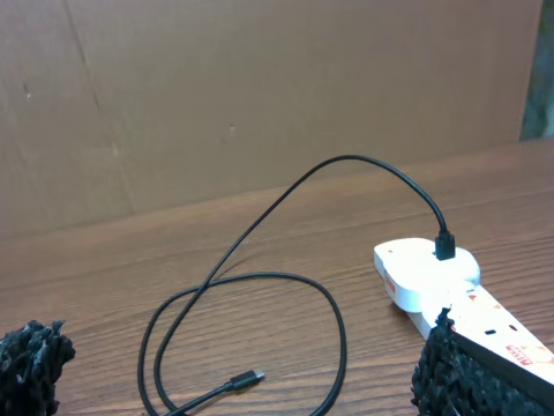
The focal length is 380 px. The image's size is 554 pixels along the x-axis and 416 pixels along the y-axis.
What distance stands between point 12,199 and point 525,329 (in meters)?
0.703

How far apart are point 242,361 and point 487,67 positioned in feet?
1.876

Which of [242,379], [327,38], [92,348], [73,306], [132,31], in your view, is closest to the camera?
[242,379]

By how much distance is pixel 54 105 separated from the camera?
1.773ft

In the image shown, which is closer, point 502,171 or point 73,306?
point 73,306

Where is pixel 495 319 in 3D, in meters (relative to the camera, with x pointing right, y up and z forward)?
(0.163, -0.083, 0.294)

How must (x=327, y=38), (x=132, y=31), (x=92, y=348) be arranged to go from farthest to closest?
1. (x=327, y=38)
2. (x=132, y=31)
3. (x=92, y=348)

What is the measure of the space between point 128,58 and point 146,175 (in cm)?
18.1

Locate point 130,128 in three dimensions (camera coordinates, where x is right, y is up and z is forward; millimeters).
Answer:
(-230, 124, 570)

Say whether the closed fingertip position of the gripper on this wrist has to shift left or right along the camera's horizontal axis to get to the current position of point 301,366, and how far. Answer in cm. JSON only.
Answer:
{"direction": "right", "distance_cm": 2.8}

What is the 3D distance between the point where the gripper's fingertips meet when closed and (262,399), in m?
0.221

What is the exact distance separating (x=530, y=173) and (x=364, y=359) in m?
0.412

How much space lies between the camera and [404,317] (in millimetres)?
342

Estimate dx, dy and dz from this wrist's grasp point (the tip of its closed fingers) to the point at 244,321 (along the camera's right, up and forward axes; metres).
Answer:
(-0.024, -0.076, 0.267)

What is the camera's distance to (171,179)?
613 millimetres

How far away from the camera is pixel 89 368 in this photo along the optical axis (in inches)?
13.01

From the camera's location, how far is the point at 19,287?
0.469m

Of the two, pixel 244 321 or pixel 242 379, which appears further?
pixel 244 321

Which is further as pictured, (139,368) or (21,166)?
(21,166)

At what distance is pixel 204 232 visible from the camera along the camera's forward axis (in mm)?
533

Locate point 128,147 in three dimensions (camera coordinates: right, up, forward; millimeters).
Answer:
(-238, 97, 581)

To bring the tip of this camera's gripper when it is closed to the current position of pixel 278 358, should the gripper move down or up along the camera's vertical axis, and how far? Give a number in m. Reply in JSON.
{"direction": "down", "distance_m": 0.093}

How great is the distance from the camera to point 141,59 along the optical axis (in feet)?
1.744

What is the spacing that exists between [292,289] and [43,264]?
375mm

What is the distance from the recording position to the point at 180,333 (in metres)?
0.358

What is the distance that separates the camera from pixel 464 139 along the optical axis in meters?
0.651

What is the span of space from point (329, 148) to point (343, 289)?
30.1cm
